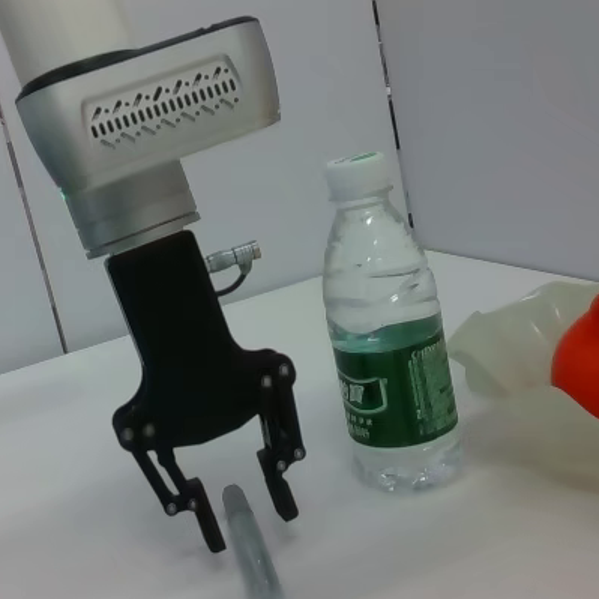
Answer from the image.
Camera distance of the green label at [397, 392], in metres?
about 0.472 metres
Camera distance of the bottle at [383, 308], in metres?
about 0.466 metres
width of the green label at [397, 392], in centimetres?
about 5.7 centimetres
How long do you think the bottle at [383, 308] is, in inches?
about 7.1 inches
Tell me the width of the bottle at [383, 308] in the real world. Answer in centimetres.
about 5.9 centimetres
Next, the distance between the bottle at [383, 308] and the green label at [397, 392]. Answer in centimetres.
about 4.5 centimetres
